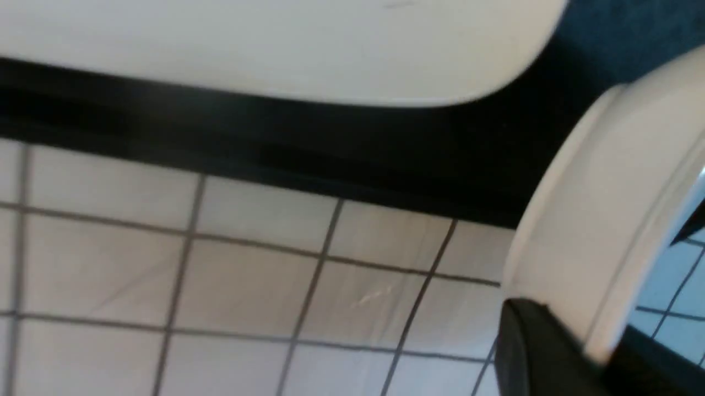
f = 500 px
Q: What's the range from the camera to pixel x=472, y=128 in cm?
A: 19.0
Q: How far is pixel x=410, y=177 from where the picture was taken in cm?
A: 18.8
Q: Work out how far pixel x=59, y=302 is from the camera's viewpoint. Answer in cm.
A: 17.1
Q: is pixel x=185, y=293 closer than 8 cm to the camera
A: No
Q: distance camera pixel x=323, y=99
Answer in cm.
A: 16.1
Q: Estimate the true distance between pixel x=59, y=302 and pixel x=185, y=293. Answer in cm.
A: 4.0
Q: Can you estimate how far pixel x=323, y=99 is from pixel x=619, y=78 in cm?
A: 12.4
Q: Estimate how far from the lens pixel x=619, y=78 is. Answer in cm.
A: 20.2
